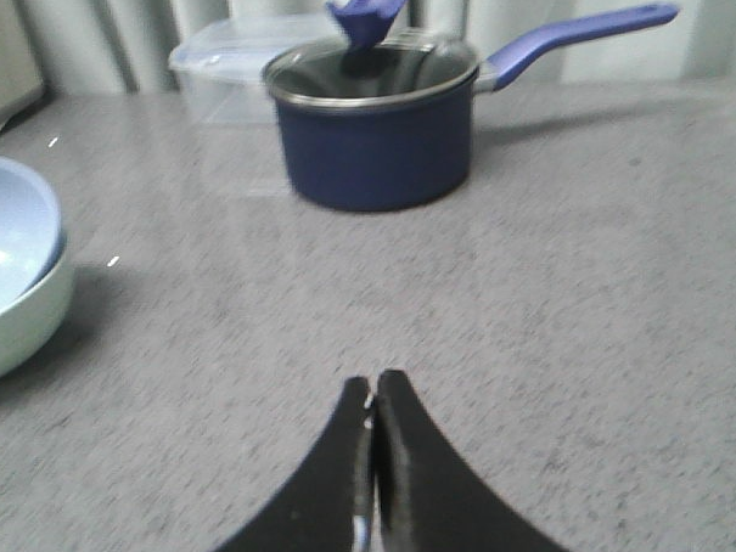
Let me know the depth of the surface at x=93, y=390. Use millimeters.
334 millimeters.
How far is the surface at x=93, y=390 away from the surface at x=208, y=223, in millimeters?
174 millimeters.
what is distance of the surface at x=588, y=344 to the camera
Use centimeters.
32.9 centimeters.
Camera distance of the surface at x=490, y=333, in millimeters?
342 millimeters.
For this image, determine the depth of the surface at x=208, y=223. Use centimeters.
47.1 centimeters.
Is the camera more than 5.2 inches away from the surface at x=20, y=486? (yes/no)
Yes.
